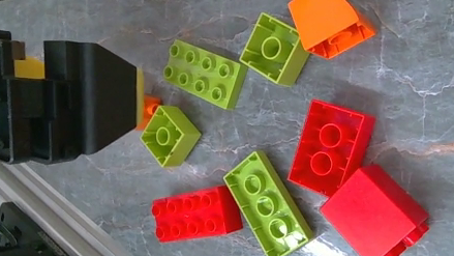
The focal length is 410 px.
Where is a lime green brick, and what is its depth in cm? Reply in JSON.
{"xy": [278, 225], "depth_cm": 25.2}
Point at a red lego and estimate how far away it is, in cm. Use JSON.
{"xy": [203, 212], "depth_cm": 27.3}
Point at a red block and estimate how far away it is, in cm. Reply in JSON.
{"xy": [372, 212], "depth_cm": 19.5}
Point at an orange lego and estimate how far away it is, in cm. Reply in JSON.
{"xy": [331, 26], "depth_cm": 20.5}
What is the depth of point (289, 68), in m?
0.233
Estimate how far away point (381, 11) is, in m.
0.221
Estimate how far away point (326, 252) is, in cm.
24.3
